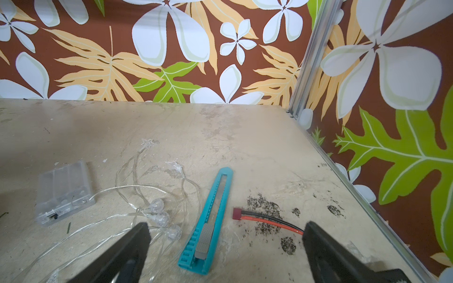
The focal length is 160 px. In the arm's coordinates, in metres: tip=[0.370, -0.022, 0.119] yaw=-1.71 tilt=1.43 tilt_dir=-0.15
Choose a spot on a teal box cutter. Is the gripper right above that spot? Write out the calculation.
Teal box cutter: at (208, 220)
Spot straight below the gripper: below the picture
Offset right in the picture ≈ -0.016 m
Offset up in the picture ≈ 0.063 m
Picture right, in the arm's axes = (cos(yaw), sin(yaw)) = (cos(-1.71), sin(-1.71)) = (-0.139, -0.990)
Picture up, in the arm's axes = (-sin(yaw), cos(yaw)) = (0.990, -0.139)
Move = offset right · picture right + offset up · picture up = -0.016 · (-0.139, -0.990) + 0.063 · (0.990, -0.139) = (0.065, 0.007) m
New position = tip + move = (0.370, -0.022) + (0.065, 0.007) = (0.435, -0.015) m
Distance to move = √(0.065² + 0.007²) = 0.065 m
Lined up (within 0.02 m)? 0.065 ≥ 0.02, so no
